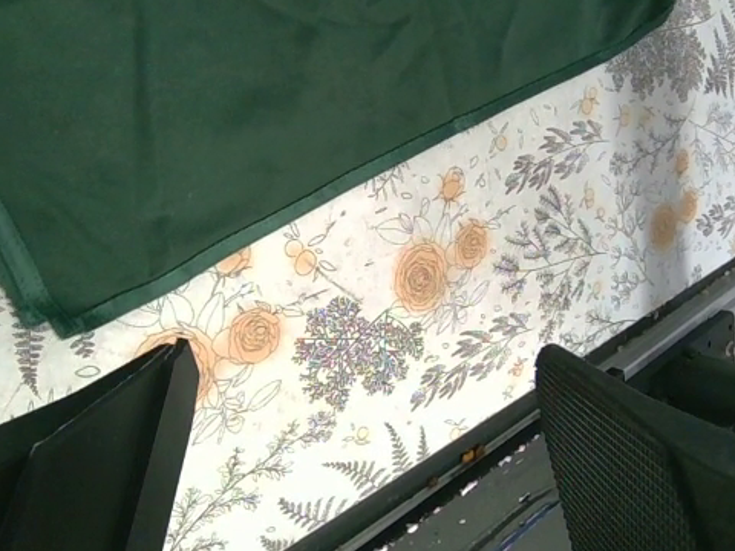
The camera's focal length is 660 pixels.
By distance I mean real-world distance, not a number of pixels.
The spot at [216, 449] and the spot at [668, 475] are 25.2 cm apart.
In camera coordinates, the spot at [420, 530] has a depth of 39.5 cm.
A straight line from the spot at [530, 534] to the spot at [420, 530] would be 10.7 cm long.
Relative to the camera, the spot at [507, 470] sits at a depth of 43.8 cm.
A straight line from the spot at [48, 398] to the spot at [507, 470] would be 29.5 cm long.
